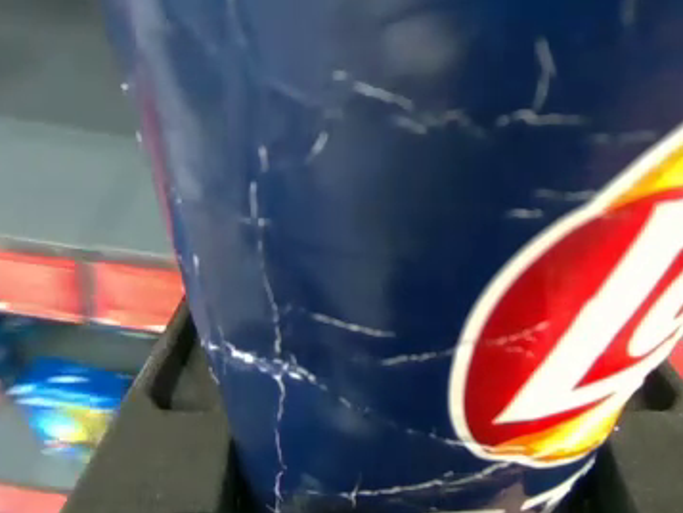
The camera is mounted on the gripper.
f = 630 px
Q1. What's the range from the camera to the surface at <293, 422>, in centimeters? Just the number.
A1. 6.7

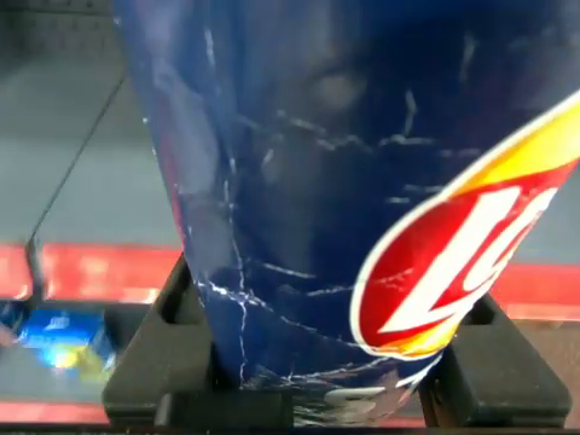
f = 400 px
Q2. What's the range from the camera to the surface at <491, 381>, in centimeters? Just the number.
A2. 7.1

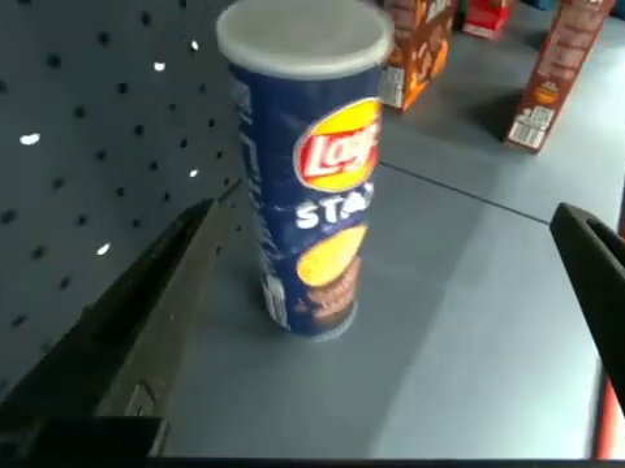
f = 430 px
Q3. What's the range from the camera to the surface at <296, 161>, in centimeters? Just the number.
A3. 18.3

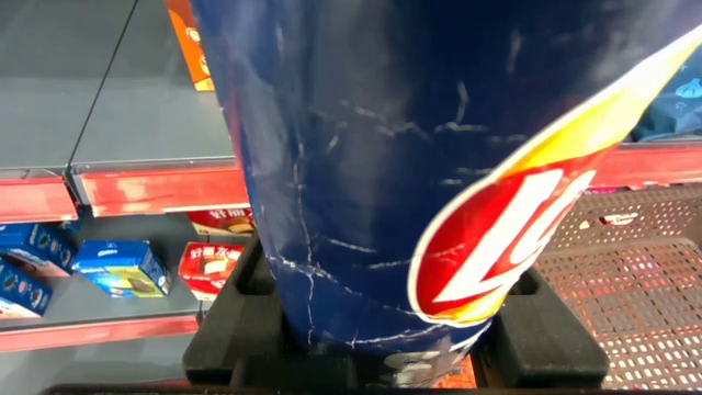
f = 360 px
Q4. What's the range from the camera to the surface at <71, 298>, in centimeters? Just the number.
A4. 60.7

